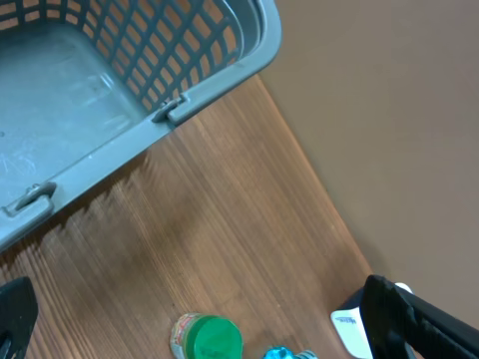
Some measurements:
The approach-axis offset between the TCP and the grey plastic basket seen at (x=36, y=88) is 37.2 cm.
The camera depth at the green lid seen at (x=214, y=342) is 38.1 cm.
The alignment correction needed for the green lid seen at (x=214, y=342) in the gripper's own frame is 1.7 cm right and 26.8 cm down.
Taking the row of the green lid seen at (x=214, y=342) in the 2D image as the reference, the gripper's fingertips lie above it.
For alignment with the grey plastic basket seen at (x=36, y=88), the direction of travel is left.
